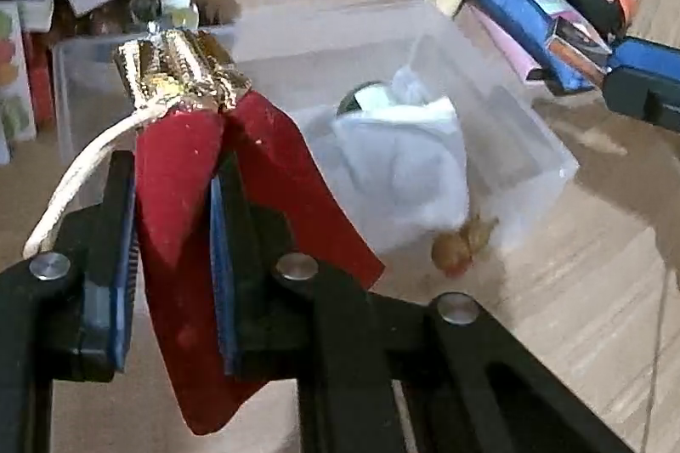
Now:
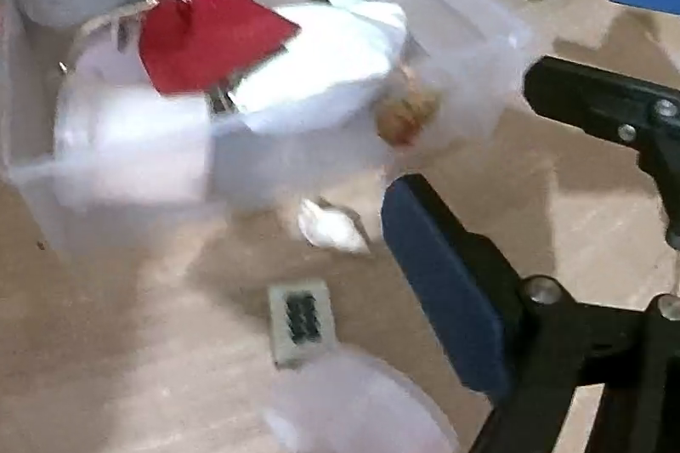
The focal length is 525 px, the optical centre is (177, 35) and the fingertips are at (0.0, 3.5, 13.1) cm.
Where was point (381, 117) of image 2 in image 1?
[439, 248]
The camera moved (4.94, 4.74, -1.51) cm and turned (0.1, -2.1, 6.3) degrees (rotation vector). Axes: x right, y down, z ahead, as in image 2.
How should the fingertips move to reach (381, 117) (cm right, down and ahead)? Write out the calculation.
Match in image 1: (439, 248)
Lens distortion: too large to triangulate
Depth by eye ≈ 21.8 cm
Right of the camera ≈ 9.0 cm
Down from the camera ≈ 3.6 cm
Offset = (right, down, depth) - fingertips = (9.0, 3.6, 21.8) - (0.0, 3.5, 13.1) = (9.0, 0.1, 8.7) cm
Between the fingers? no
